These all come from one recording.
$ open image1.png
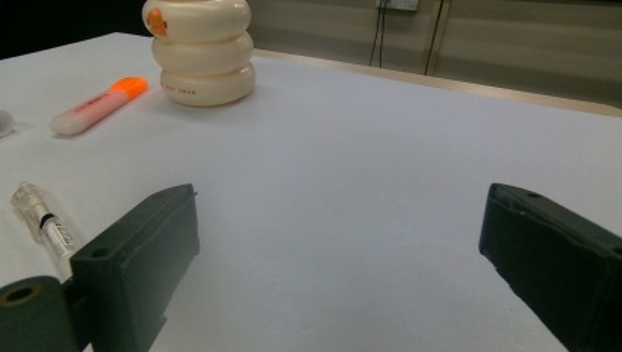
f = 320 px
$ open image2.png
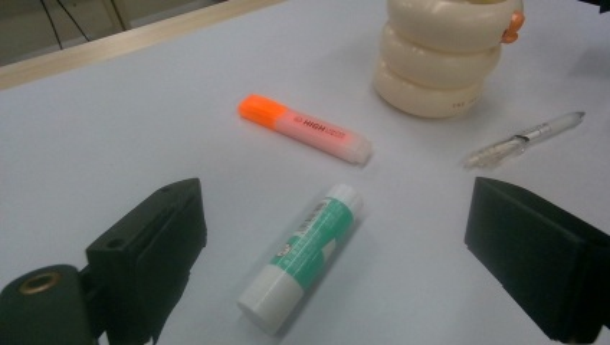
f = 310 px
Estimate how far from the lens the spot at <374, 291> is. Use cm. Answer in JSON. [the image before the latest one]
{"estimate_cm": 16.3}
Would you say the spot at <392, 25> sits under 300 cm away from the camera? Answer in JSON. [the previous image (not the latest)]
{"estimate": true}
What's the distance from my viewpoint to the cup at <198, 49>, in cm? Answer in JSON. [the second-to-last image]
{"estimate_cm": 29.5}
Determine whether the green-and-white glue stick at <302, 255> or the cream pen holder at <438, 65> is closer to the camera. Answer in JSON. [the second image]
{"estimate": "green-and-white glue stick"}
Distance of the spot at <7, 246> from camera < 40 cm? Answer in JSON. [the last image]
{"estimate": true}
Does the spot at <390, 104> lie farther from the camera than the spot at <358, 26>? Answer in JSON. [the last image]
{"estimate": false}
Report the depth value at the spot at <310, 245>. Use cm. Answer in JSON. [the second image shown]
{"estimate_cm": 17.7}
